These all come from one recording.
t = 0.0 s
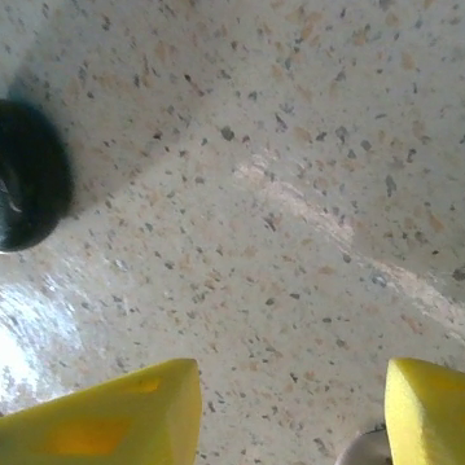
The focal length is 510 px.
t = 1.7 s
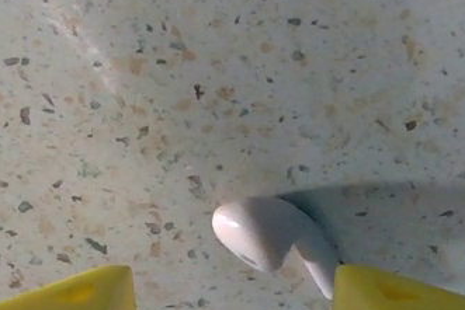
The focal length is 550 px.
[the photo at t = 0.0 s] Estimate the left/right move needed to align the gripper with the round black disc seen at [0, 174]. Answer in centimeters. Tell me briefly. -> Roughly 8.4 centimeters left.
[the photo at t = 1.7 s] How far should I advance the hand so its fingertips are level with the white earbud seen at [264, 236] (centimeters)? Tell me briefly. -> About 1.7 centimeters, forward only.
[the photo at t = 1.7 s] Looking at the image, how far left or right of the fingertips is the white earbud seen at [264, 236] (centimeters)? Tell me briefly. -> For the white earbud seen at [264, 236]: 0.7 centimeters right.
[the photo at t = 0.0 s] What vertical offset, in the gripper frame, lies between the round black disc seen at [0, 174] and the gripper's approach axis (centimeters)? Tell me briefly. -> Looks like 1.3 centimeters up.
